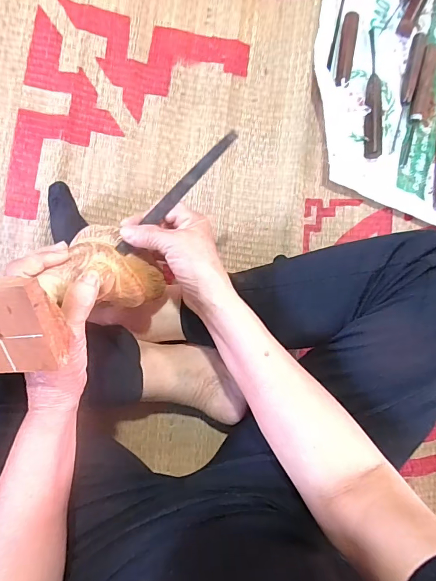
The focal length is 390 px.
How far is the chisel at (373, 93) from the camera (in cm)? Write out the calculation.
Opposite edges: (373, 28), (373, 159)
Real size across the line of sight: about 18.8 cm
Apparent size = 159 - 28 = 131 px
Distance from the camera = focal length * real size / apparent size = 390 * 18.8 / 131 = 56.0 cm
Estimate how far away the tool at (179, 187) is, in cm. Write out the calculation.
Opposite edges: (236, 133), (120, 253)
Real size across the line of sight: about 16.5 cm
Apparent size = sqrt((236 - 120)^2 + (253 - 133)^2) = 167 px
Distance from the camera = focal length * real size / apparent size = 390 * 16.5 / 167 = 38.5 cm
